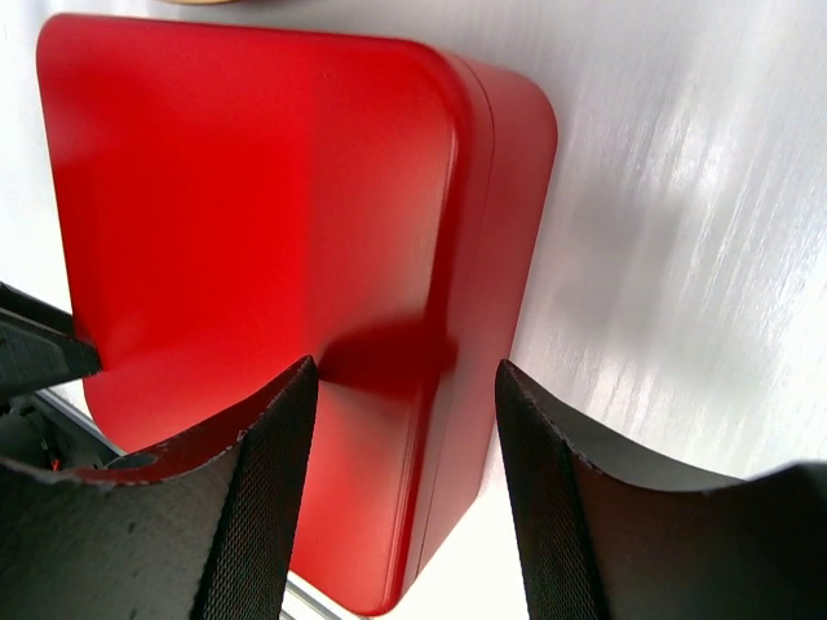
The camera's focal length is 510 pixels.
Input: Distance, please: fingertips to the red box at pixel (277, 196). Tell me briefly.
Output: About 0.062m.
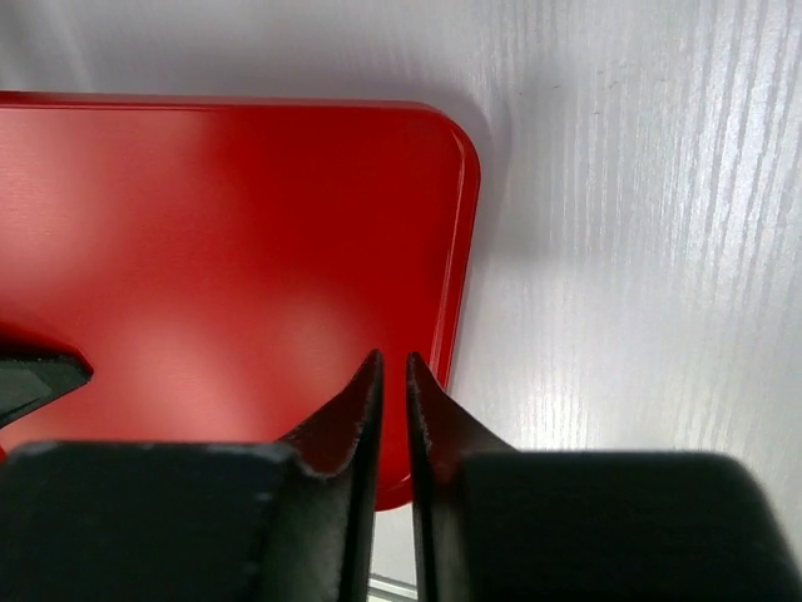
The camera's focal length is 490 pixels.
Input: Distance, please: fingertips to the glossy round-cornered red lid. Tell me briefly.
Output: About 0.067m.
